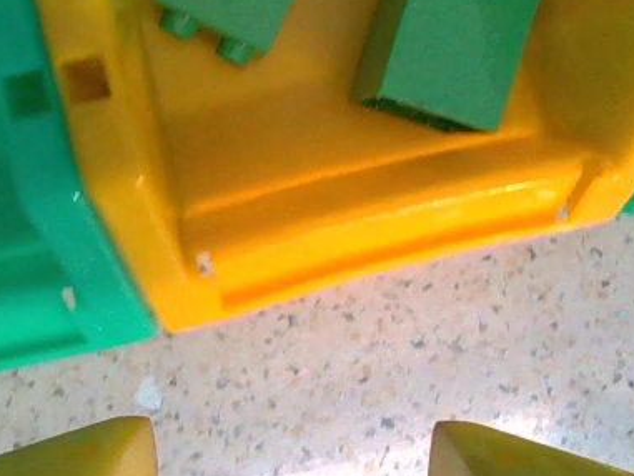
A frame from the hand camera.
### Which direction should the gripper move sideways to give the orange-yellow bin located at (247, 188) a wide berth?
right

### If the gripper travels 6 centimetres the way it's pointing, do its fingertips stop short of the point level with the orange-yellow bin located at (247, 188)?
Yes

